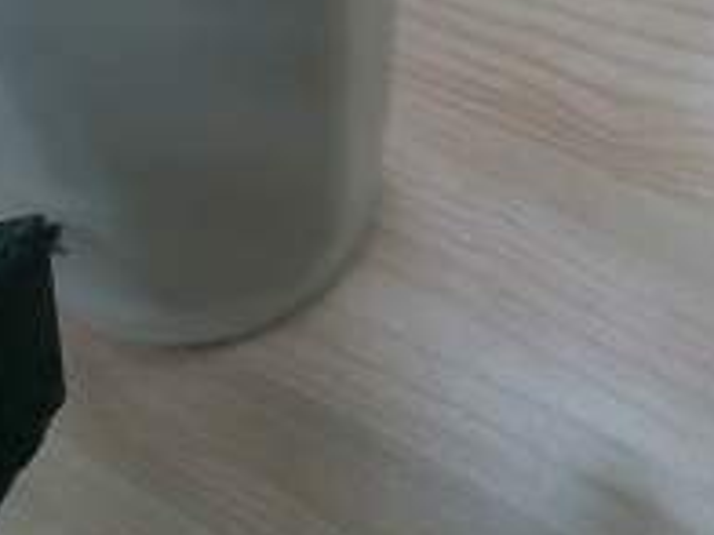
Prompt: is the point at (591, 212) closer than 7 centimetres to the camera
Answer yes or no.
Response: no

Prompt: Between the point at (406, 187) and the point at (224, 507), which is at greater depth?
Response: the point at (406, 187)

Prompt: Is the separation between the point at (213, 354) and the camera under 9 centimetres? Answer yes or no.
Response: no

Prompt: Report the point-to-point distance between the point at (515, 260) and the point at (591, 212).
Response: 1.8 centimetres

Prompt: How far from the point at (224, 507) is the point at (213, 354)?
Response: 2.7 centimetres

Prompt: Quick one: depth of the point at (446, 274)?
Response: 14.8 centimetres

